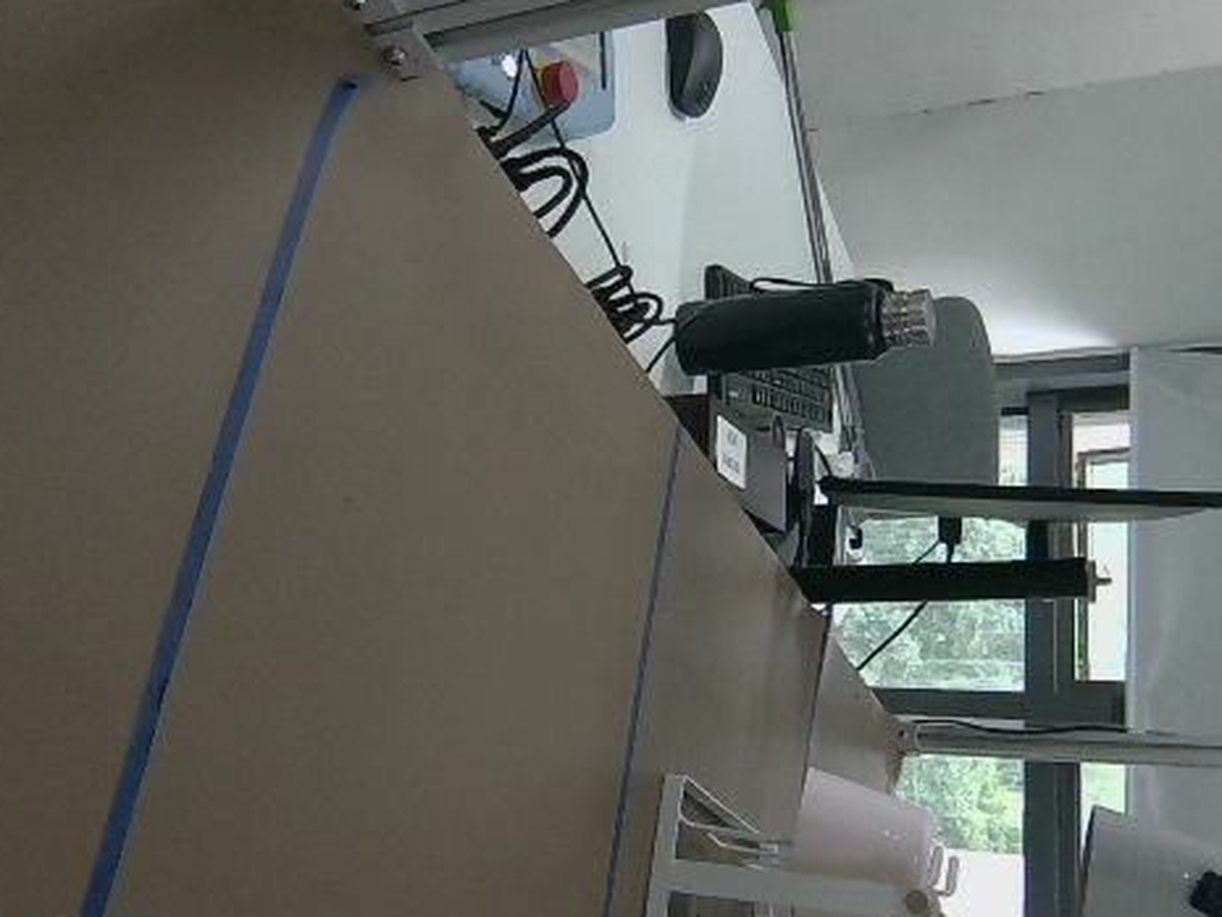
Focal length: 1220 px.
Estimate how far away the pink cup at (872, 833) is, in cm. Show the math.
Physical size ≈ 8.5 cm
Edge pixels: (800, 818), (934, 846)
Apparent size = √((934 − 800)² + (846 − 818)²) = 137 px
Depth = focal length × physical size / apparent size = 1220 × 8.5 / 137 = 75.7 cm
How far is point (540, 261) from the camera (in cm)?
66.5
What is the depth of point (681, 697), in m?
0.839
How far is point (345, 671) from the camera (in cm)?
49.8
